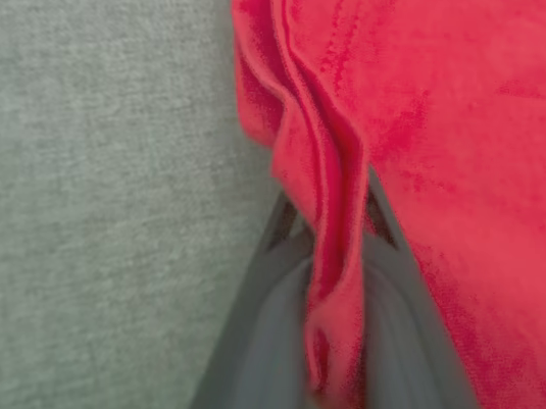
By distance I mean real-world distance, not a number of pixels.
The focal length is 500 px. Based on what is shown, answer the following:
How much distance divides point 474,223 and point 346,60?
0.045m

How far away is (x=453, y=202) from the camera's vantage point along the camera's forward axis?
0.341 ft

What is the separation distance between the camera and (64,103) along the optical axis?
0.357 feet

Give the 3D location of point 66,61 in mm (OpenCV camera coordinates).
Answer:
(-44, -31, 111)

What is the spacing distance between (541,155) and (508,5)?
4.1 centimetres

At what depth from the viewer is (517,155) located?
0.351 ft

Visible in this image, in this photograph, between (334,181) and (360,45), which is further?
(360,45)

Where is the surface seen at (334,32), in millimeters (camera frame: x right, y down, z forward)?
(14, -39, 110)

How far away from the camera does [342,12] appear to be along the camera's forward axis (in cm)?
11.1

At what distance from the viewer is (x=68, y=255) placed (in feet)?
0.338

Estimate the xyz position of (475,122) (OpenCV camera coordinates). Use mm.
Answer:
(46, -18, 108)

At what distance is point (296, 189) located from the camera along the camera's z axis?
9.1cm

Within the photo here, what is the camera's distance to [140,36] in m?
0.113

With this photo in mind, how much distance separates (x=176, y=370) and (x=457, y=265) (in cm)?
5.6

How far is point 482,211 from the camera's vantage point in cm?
10.4

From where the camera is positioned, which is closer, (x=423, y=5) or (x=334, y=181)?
(x=334, y=181)

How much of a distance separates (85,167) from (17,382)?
40 millimetres

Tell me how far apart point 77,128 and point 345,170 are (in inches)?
2.23

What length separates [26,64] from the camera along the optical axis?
0.361ft
